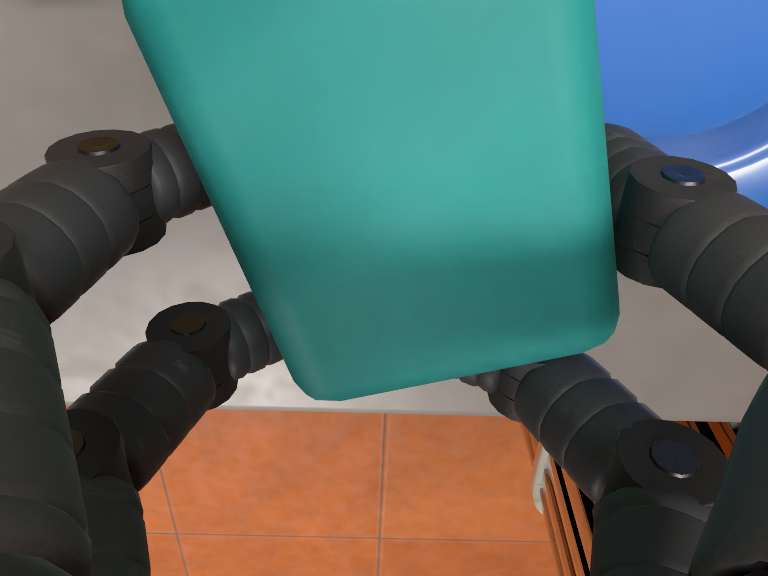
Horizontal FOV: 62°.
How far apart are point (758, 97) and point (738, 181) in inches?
1.18

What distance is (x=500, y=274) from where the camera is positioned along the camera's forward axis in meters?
0.099

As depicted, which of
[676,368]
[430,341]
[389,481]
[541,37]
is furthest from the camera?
[389,481]

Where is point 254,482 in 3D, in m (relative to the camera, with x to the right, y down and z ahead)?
(-0.355, 0.534, 1.762)

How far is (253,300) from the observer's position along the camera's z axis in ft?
0.437

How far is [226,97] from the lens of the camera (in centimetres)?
8.4

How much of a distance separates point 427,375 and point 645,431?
1.45 inches

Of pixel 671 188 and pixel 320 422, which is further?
pixel 320 422

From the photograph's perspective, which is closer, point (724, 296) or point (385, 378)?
point (724, 296)

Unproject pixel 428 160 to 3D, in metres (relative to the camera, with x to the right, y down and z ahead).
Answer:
(0.006, -0.018, 0.088)

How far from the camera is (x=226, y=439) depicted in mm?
1663

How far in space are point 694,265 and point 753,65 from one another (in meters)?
0.173

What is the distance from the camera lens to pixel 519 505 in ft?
5.956

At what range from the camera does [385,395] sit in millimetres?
322

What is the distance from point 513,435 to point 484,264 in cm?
163.0

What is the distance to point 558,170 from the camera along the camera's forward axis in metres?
0.089

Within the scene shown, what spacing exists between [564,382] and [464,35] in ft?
0.210

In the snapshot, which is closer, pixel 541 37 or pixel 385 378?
pixel 541 37

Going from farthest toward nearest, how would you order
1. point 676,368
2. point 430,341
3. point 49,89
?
point 676,368 > point 49,89 > point 430,341

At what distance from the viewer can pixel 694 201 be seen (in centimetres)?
9.4

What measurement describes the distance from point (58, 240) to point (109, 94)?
0.172m

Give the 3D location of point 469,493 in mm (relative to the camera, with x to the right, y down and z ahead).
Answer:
(238, 572, 1786)

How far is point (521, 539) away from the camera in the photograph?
190.9 cm
